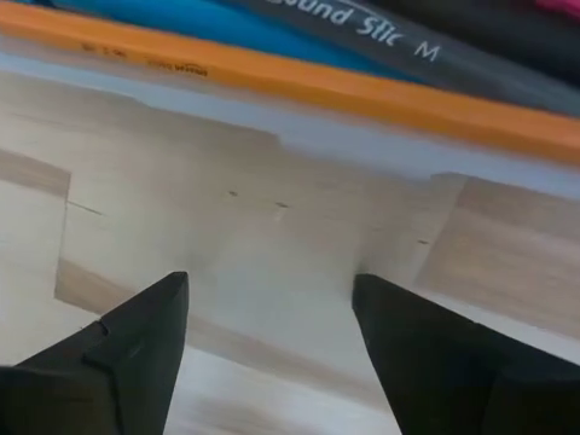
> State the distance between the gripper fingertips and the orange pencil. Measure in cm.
7.1 cm
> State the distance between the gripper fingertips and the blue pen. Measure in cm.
6.3 cm
